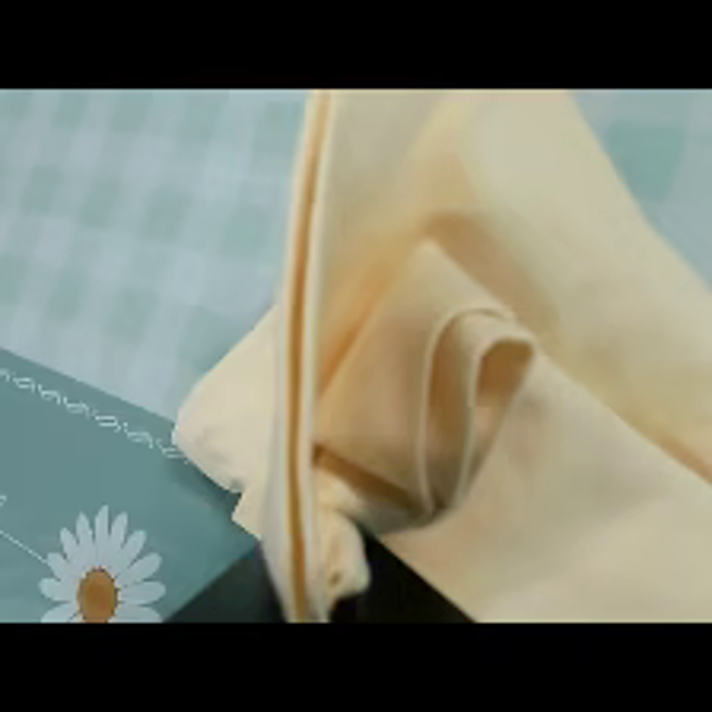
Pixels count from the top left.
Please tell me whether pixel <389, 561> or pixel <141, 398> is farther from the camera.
pixel <141, 398>

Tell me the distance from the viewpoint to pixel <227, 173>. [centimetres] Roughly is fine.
51

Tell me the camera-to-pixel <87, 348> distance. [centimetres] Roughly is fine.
56

